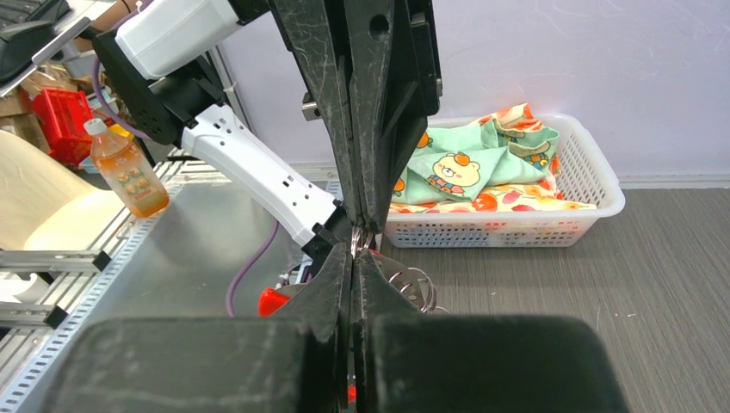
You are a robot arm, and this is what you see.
Question: Find the depth of point (549, 20). Report lengths in mm. Leave out the unit.
Answer: 546

Question: Which is nearest the camera out of point (55, 298) and point (596, 38)?
Answer: point (596, 38)

Question: Determine whether point (71, 197) or point (546, 46) is closer to the camera.
Answer: point (546, 46)

Question: Please verify whether the lens is less than 900 millimeters from point (511, 169).
Answer: Yes.

Question: what is distance between point (511, 169) and point (24, 350)
Report lengths in mm. Leave out the unit.
Answer: 817

Question: Estimate how far from the lens point (24, 350) is. Report lengths in mm. Leave out the unit.
Answer: 568

